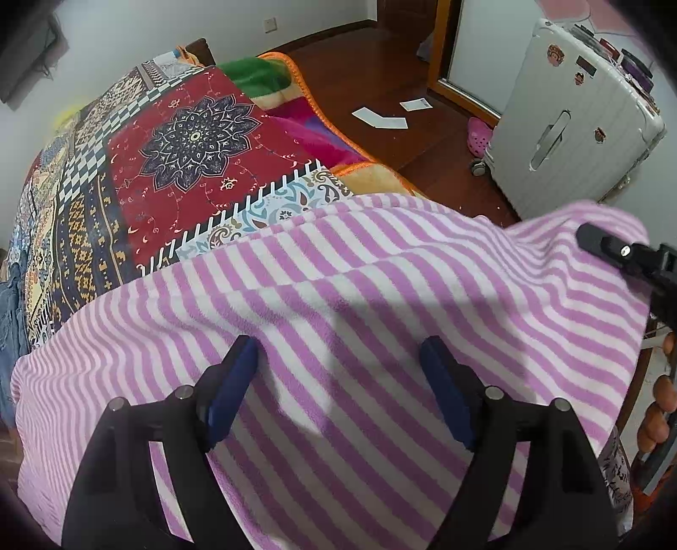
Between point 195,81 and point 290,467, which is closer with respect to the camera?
point 290,467

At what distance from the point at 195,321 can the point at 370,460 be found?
104mm

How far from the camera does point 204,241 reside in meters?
0.157

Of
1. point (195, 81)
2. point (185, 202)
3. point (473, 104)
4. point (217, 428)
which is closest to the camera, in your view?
point (217, 428)

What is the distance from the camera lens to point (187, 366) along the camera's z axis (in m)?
0.101

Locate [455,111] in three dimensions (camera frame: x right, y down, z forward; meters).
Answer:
(0.530, -0.733, 0.924)

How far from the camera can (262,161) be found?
182mm

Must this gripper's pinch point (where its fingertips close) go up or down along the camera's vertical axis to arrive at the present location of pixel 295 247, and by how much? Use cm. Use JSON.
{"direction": "up", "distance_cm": 4.8}

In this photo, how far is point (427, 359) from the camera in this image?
0.103 meters

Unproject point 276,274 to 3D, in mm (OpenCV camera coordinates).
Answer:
(-32, 1, 130)

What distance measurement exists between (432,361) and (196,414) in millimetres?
90

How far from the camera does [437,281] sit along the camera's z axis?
4.79 inches

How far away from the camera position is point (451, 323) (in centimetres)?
11.8

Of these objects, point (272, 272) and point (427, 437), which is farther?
point (272, 272)

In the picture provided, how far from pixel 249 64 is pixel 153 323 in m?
0.289

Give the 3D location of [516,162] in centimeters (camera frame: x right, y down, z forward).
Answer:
(52.6, -32.9, 58.4)

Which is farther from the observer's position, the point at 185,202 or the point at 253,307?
the point at 185,202

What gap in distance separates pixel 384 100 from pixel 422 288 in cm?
115.6

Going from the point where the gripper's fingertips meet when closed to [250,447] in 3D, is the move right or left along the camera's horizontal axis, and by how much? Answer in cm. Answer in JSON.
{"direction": "left", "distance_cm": 4.0}

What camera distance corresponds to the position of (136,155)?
0.176m

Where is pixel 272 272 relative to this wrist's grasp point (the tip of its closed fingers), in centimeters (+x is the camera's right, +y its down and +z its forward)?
(-3.4, -3.5, 0.0)

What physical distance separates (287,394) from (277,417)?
0.040 feet

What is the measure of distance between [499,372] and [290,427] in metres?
0.104

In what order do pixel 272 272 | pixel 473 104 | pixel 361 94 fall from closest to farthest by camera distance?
pixel 272 272 < pixel 473 104 < pixel 361 94

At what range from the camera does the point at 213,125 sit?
0.192 metres

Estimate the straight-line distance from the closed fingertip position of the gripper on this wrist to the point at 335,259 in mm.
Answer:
42

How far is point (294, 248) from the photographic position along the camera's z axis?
0.137m
